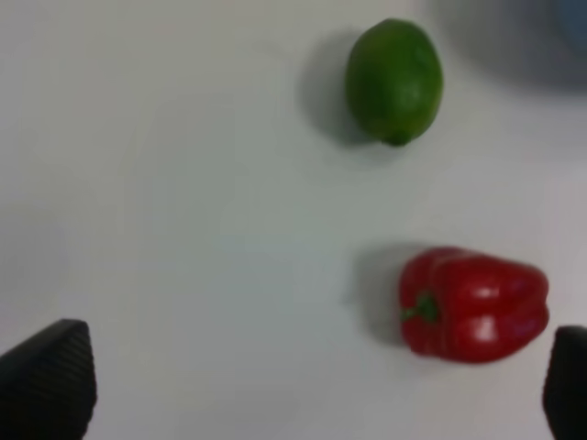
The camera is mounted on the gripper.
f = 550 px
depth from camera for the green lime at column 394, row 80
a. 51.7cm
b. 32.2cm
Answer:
b
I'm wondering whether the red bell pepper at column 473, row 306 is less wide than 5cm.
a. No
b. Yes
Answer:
a
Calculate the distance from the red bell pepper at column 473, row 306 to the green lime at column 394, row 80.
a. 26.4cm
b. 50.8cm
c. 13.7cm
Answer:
c
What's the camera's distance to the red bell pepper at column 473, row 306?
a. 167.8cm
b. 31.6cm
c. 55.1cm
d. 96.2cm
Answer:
b
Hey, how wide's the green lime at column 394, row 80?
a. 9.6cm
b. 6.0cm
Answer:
b
